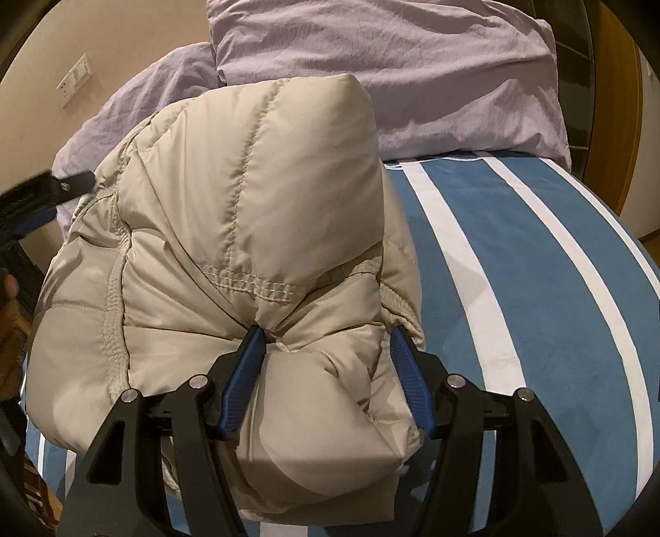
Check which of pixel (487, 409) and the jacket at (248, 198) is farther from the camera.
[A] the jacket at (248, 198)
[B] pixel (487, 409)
[A] the jacket at (248, 198)
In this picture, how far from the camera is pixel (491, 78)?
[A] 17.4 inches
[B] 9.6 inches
[B] 9.6 inches
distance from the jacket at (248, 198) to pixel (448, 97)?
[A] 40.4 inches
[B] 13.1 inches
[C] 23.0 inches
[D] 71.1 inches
[B] 13.1 inches
